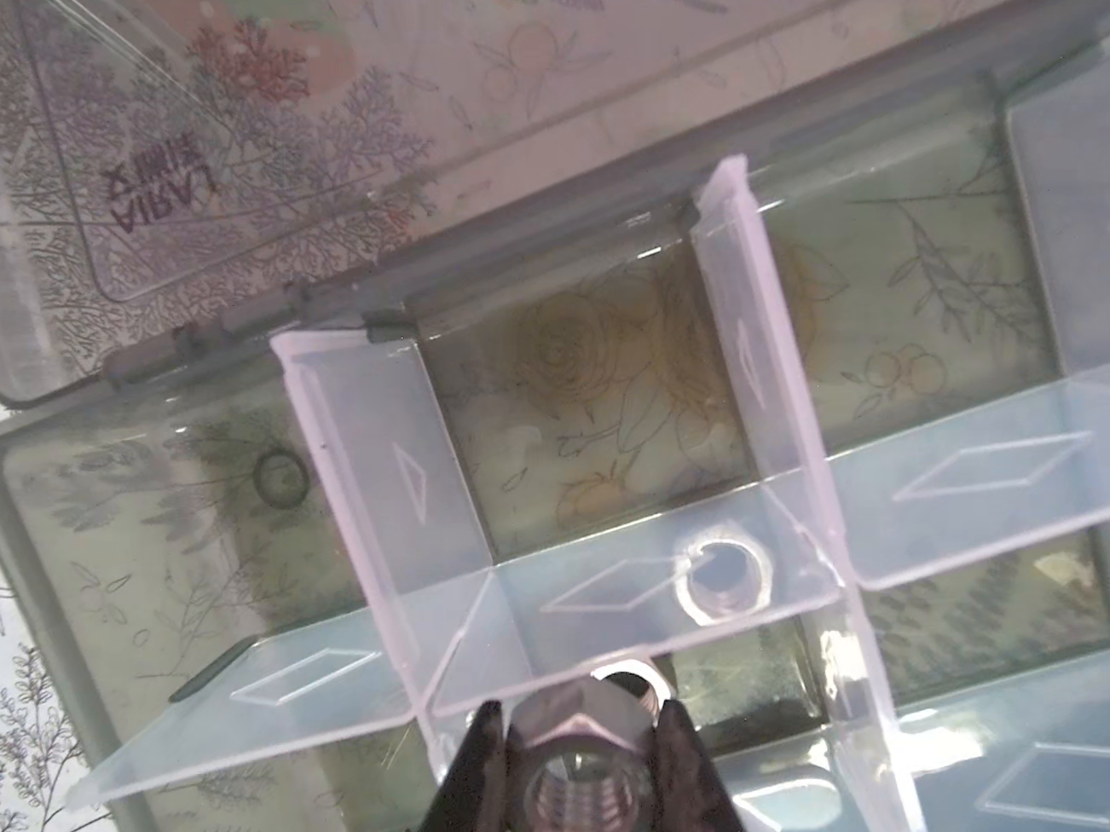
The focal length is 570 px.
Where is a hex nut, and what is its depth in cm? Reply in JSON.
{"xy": [581, 728], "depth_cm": 7.7}
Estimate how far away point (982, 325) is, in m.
0.13
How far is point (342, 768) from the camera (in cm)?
16.4
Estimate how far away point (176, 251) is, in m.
0.15
